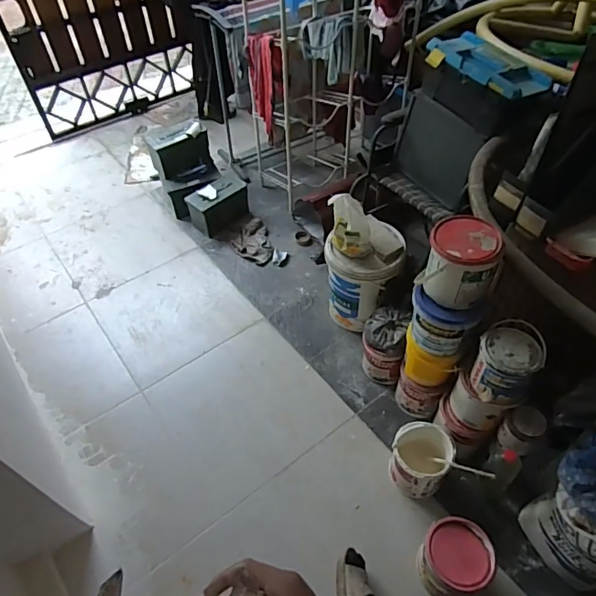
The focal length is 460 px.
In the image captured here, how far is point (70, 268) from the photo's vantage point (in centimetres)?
227.1

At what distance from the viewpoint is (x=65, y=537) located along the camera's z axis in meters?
1.42

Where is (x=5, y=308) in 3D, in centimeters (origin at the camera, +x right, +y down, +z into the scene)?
(-133.9, 4.9, 212.3)

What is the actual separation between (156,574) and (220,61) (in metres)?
2.23

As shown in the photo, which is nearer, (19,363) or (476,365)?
(476,365)

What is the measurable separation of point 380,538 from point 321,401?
504 millimetres

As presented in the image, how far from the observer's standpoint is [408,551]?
1.39m

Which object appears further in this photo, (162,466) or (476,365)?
(162,466)

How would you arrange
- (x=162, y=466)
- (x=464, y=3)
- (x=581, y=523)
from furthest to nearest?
(x=464, y=3)
(x=162, y=466)
(x=581, y=523)

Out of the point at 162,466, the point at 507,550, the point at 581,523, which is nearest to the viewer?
the point at 581,523

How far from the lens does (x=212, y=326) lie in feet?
6.62

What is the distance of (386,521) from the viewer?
1456 mm

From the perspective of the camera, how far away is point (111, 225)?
247.6 centimetres

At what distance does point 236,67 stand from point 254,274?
1040 mm

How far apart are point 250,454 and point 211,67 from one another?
1.92 m

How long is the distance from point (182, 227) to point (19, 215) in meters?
0.91

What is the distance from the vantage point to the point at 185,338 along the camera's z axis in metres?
1.97

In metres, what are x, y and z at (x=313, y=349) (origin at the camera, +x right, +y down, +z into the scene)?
(0.065, 0.214, 1.923)

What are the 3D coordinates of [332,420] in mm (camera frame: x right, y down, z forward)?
(127, 449, 1697)

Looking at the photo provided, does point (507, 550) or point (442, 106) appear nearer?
point (507, 550)

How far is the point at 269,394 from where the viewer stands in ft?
5.80

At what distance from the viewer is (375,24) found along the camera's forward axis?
219.0 centimetres

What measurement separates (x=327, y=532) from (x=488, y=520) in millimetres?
502
